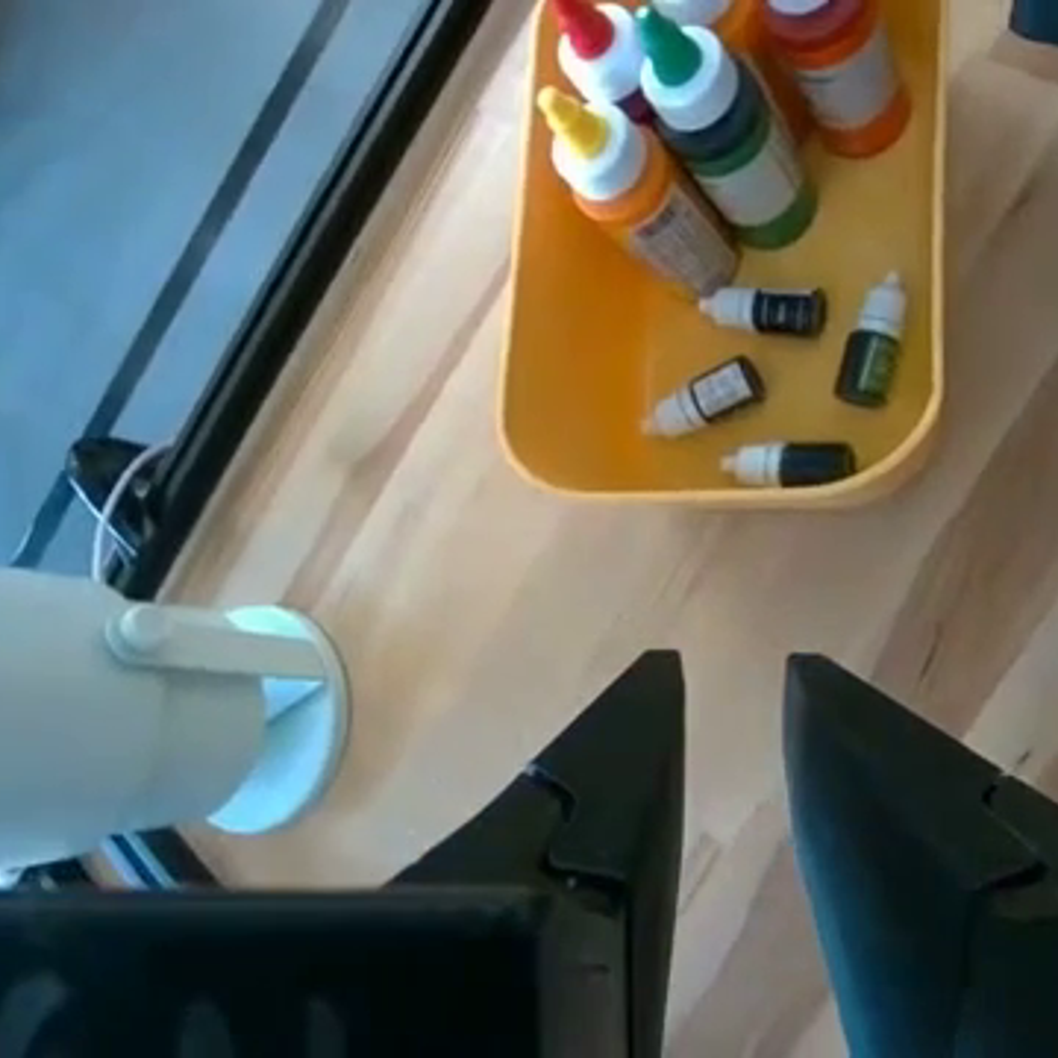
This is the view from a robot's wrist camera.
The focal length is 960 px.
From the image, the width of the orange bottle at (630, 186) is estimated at 30 millimeters.
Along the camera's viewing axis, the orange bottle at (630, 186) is 307 millimeters out.
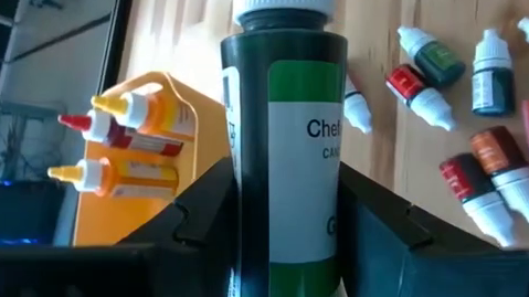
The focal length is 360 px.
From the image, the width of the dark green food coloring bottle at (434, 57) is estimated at 18 millimeters.
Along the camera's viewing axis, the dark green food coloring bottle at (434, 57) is 209 millimeters out.
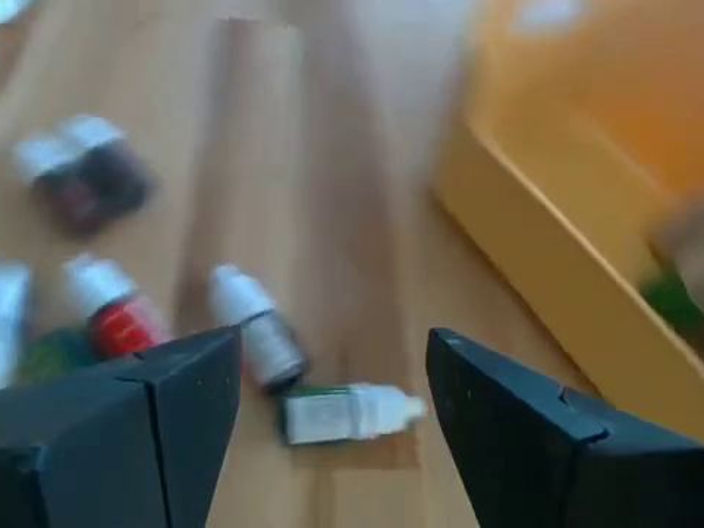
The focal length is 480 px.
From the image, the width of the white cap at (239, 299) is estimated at 19 millimeters.
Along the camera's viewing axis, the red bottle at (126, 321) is 151 millimeters out.
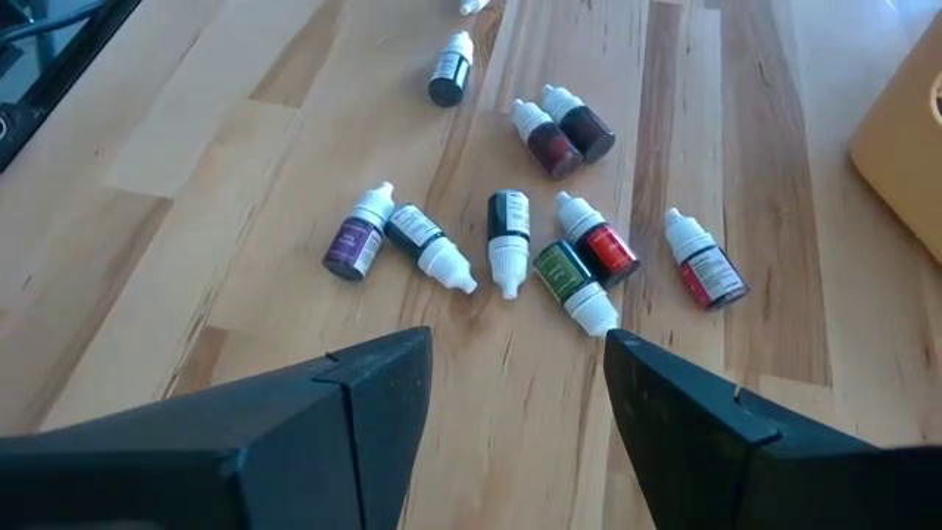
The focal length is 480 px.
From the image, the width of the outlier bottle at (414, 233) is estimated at 17 millimeters.
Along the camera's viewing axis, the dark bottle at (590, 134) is 233 millimeters out.
